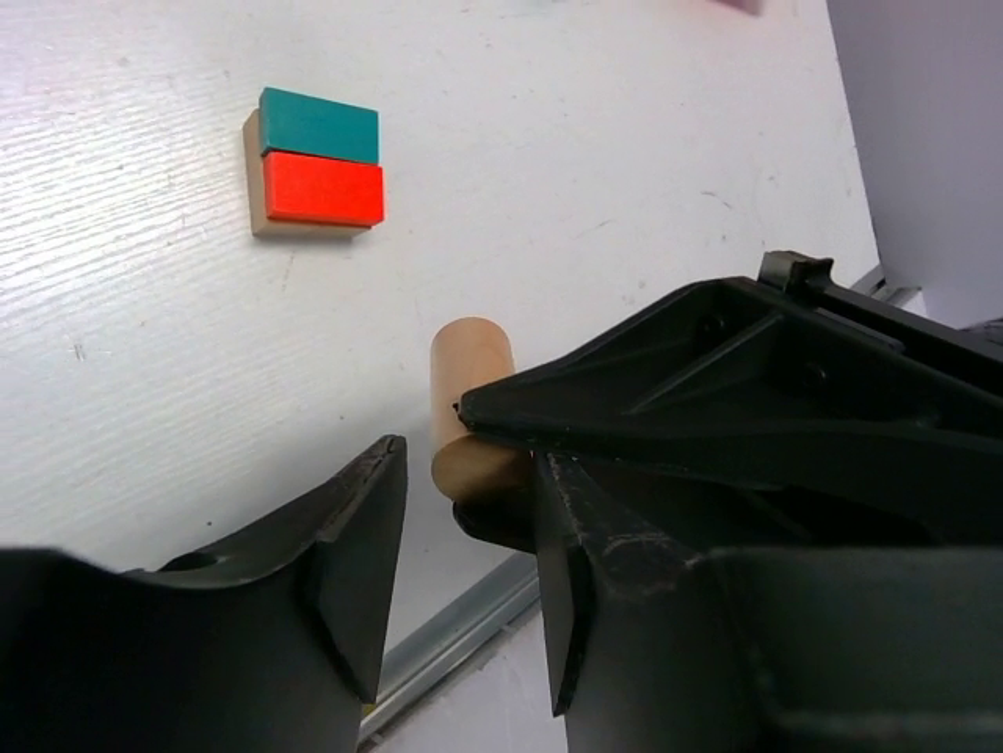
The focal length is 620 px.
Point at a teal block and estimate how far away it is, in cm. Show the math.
Pixel: (301, 124)
Endpoints: (260, 120), (379, 130)
Size in pixels = sqrt((379 - 260)**2 + (130 - 120)**2) = 119 px
Actual size ~ 5.1 cm
Distance from the camera = focal length * actual size / size in pixels = 620 * 5.1 / 119 = 26.6 cm
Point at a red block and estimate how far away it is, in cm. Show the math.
Pixel: (307, 189)
Endpoints: (265, 185), (382, 193)
Size in pixels = sqrt((382 - 265)**2 + (193 - 185)**2) = 117 px
Actual size ~ 5.1 cm
Distance from the camera = focal length * actual size / size in pixels = 620 * 5.1 / 117 = 27.0 cm
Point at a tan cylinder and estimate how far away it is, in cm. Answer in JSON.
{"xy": [475, 469], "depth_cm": 14.2}
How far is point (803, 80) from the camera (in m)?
0.53
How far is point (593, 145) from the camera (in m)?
0.40
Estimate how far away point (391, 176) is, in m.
0.32
